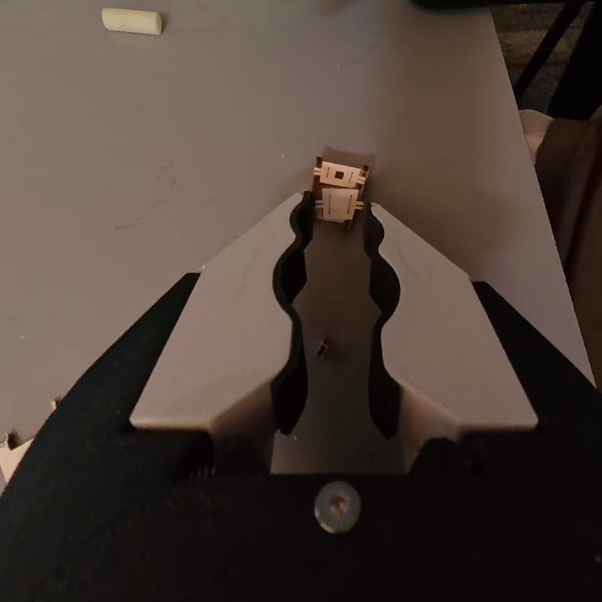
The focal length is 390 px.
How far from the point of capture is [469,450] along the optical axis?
0.212 ft

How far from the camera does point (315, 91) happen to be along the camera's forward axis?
0.172 meters

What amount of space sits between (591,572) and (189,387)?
0.062 m

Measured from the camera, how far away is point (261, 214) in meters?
0.166

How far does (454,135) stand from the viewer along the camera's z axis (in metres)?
0.163

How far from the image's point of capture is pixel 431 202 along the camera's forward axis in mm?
160

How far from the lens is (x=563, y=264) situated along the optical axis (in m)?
0.171

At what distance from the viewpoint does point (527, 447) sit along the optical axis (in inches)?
2.42

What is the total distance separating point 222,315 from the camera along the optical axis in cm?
8.8

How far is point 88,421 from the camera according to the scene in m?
0.072

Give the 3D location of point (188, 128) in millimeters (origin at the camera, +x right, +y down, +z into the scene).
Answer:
(-50, -81, 175)

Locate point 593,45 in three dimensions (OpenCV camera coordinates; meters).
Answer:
(0.212, -0.186, 0.234)

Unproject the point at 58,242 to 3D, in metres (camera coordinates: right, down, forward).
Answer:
(-0.098, -0.027, 0.172)
